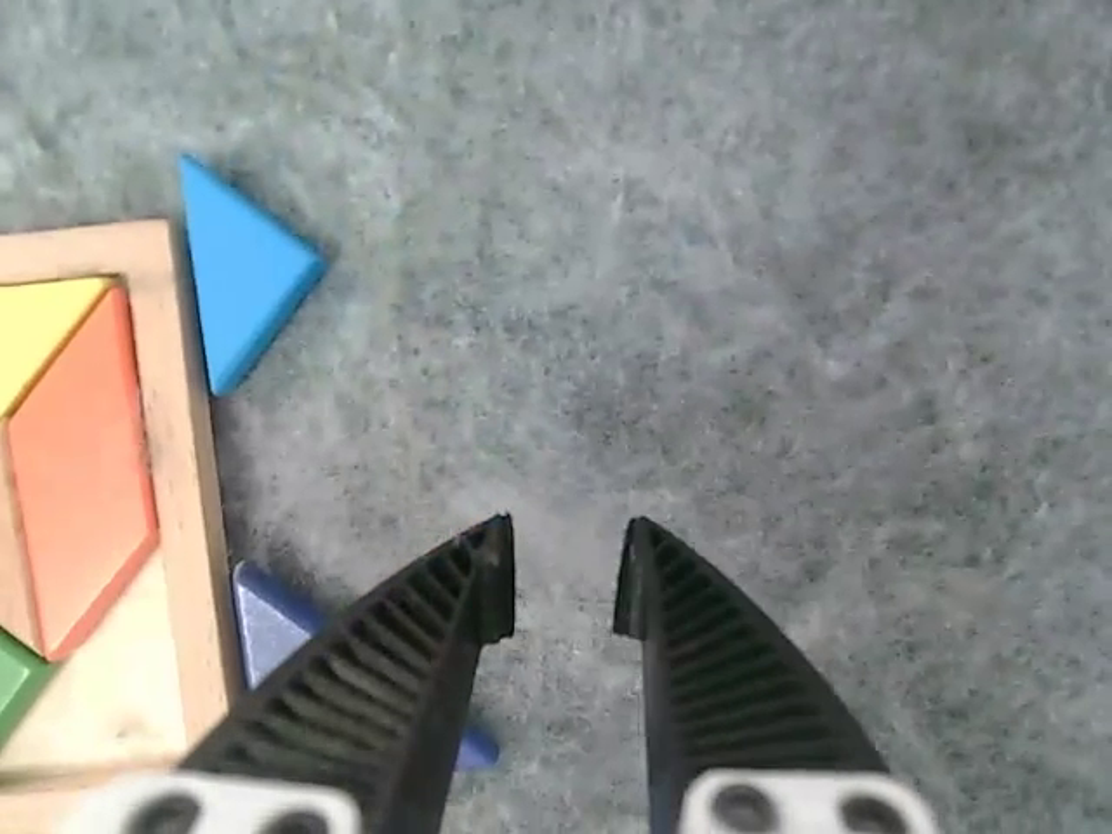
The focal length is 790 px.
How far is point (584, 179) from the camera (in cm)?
16.8
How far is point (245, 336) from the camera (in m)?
0.160
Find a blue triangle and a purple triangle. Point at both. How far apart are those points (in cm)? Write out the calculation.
Blue triangle: at (240, 268), depth ≈ 15.9 cm
Purple triangle: at (268, 624), depth ≈ 16.2 cm
Offset across the image ≈ 7.2 cm
Depth offset = 16.2 - 15.9 = 0.3 cm
Total distance = √(offset across the image² + depth offset²) = √(7.2² + 0.3²) = 7.2 cm
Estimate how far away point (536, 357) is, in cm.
17.0
